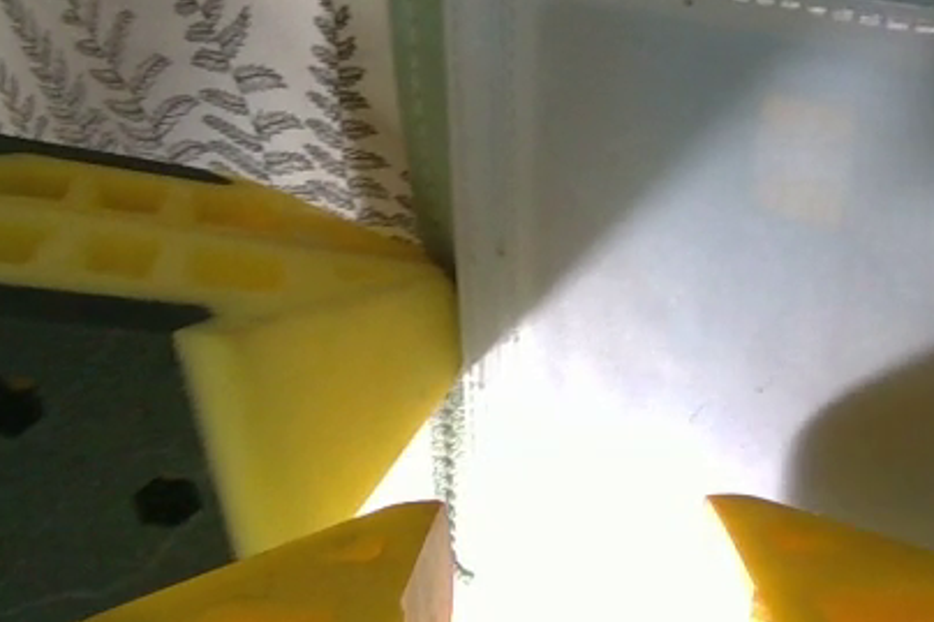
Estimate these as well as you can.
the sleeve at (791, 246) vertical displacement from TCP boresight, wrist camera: Up 0.033 m
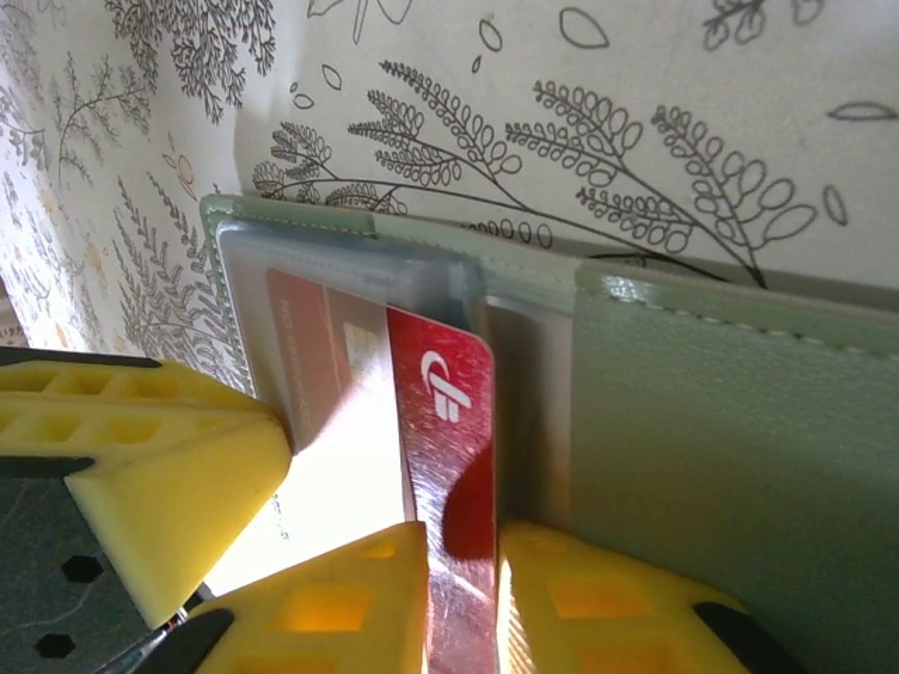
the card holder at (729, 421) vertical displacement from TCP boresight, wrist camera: Up 0.038 m
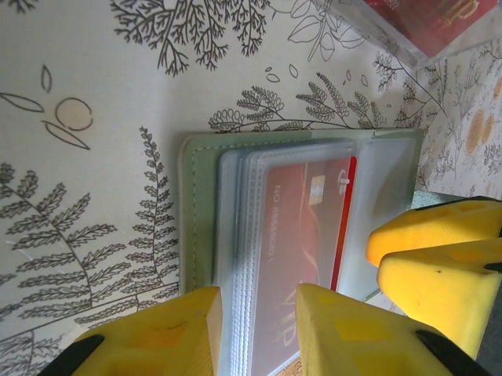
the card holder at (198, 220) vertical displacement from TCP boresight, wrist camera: Up 0.023 m
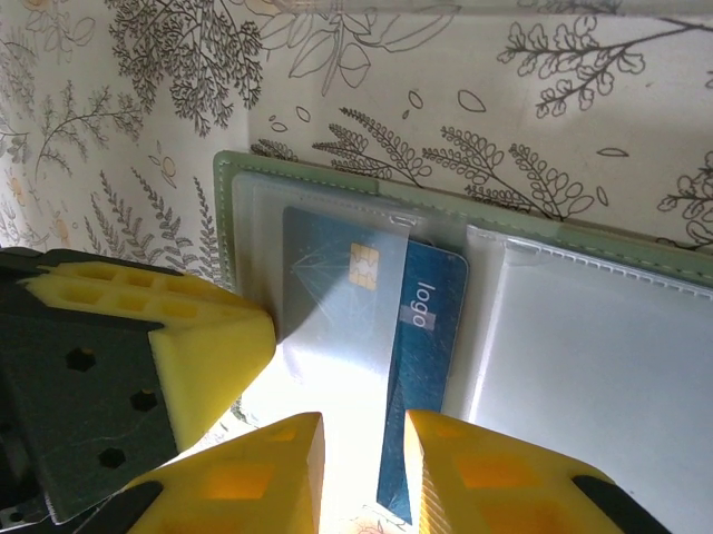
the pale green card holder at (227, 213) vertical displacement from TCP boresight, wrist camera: Up 0.029 m
